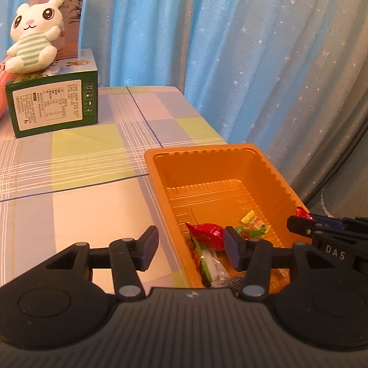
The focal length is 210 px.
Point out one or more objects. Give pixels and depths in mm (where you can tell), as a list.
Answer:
- yellow-green candy (254, 223): 324 mm
- orange plastic tray (197, 150): 341 mm
- white plush rabbit (33, 37)
- red packet (207, 235): 245 mm
- green carton (53, 105): 358 mm
- green-and-white packet (209, 266): 246 mm

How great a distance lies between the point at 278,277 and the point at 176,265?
154 mm

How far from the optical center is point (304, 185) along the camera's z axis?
4.070 feet

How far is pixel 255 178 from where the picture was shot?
379 millimetres

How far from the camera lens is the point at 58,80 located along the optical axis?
32.8cm

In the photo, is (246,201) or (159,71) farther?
(159,71)

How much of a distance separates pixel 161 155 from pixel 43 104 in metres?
0.286

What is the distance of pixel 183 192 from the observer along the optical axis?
35.8 centimetres

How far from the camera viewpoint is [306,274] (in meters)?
0.063

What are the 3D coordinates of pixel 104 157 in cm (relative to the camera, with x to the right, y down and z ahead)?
(-14.9, -4.9, 37.6)

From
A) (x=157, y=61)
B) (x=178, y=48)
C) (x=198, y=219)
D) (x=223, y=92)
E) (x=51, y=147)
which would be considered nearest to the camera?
(x=198, y=219)

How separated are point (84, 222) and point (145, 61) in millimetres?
646

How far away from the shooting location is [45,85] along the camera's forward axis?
0.321 metres

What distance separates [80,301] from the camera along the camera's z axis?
0.171 feet

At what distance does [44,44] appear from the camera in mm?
281

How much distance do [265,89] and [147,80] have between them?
495mm

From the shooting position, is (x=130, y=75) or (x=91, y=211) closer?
(x=91, y=211)

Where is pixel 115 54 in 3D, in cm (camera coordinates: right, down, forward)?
(-24.0, -44.5, 60.6)
